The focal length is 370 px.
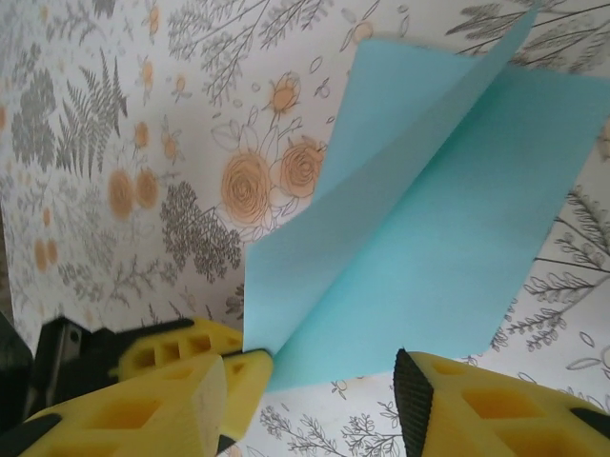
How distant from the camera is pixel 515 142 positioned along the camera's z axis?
125mm

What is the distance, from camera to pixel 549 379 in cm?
12.4

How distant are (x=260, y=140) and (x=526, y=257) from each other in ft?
0.444

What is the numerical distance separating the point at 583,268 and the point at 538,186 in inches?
1.15

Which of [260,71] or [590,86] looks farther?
[260,71]

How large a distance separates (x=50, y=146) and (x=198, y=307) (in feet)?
0.909

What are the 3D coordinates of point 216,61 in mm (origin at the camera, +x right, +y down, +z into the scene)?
(-53, -97, 214)

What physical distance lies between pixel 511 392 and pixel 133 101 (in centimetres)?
29.3

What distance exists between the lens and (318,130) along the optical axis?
0.572 feet

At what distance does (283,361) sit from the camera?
0.649ft

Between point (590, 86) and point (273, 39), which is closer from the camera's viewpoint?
point (590, 86)

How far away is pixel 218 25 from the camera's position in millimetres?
211

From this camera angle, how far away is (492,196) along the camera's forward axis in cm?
13.1

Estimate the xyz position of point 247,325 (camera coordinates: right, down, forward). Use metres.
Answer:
(-0.025, 0.040, 0.154)

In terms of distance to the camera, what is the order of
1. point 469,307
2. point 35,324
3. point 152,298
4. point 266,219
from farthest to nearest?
point 35,324, point 152,298, point 266,219, point 469,307

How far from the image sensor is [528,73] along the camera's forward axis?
121 mm

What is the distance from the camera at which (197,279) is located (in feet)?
0.797

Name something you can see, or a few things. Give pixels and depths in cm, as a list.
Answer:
- paper [420,248]: 14.8 cm
